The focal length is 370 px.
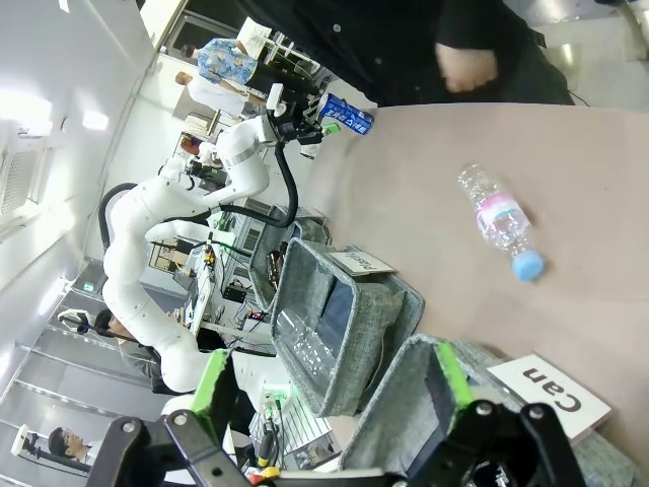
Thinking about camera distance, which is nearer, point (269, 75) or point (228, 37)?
point (269, 75)

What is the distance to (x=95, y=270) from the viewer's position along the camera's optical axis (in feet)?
15.71

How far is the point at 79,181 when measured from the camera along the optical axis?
3947mm

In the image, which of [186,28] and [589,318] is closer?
[589,318]

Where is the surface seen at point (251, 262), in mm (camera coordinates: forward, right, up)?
(1068, -216, -33)

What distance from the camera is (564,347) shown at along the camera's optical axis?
29.6 cm

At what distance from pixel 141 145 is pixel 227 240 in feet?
13.33

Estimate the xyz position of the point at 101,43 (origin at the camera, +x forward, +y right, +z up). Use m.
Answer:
(3.065, -2.488, 2.321)

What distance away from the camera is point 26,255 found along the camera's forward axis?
3034 millimetres

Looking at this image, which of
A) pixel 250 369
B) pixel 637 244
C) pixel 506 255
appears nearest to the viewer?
pixel 637 244

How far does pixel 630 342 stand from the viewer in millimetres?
233

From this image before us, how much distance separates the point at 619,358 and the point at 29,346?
16.942 ft

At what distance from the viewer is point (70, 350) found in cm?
372.3

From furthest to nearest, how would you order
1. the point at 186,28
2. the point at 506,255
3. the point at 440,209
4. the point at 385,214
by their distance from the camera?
the point at 186,28
the point at 385,214
the point at 440,209
the point at 506,255

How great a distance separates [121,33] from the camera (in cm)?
340.7

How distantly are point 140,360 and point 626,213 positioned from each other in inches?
113.63

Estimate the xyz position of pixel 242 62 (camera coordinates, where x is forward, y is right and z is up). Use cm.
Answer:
(390.4, -98.1, 225.7)

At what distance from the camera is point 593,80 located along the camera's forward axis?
107.5 cm

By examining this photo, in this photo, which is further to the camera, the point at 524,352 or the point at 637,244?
the point at 524,352

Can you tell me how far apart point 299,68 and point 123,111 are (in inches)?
106.21

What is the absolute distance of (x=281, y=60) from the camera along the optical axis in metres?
4.50

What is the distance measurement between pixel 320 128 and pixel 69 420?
4235 millimetres

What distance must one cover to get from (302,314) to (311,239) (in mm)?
166
